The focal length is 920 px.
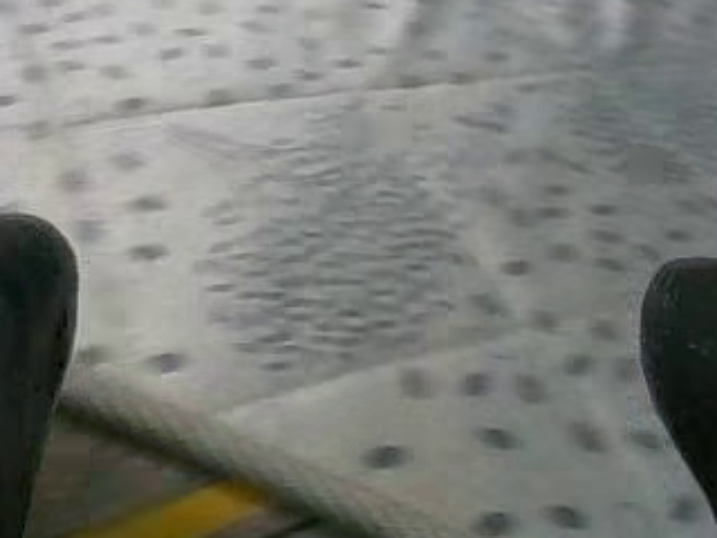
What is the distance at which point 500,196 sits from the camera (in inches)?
11.04

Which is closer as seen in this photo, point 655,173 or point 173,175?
point 173,175

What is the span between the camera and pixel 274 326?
227mm

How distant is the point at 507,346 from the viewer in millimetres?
241

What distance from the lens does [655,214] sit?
29.3cm

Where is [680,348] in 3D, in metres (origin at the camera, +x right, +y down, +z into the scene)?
(0.033, 0.008, 0.096)

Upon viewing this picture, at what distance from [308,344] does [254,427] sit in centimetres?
2.8

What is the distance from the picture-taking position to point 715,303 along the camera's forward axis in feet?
0.30

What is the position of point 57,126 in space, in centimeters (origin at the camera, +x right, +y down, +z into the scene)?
(-8.7, -4.1, 25.7)

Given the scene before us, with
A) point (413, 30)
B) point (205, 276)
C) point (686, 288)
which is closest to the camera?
point (686, 288)

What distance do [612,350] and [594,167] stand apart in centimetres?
7.8

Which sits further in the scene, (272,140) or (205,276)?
(272,140)

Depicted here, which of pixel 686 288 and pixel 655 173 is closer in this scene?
pixel 686 288

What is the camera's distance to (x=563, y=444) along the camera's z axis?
22.4cm

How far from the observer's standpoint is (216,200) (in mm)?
251

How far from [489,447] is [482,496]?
13 mm

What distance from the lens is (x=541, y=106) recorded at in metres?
0.32

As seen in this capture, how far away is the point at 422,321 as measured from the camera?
240 millimetres

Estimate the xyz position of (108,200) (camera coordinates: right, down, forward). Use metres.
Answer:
(-0.067, -0.018, 0.242)

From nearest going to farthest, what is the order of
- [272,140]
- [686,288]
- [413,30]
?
[686,288], [272,140], [413,30]

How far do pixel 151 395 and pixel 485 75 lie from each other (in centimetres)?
17.9

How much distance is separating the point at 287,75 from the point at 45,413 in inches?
8.57

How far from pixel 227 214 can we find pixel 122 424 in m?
0.07
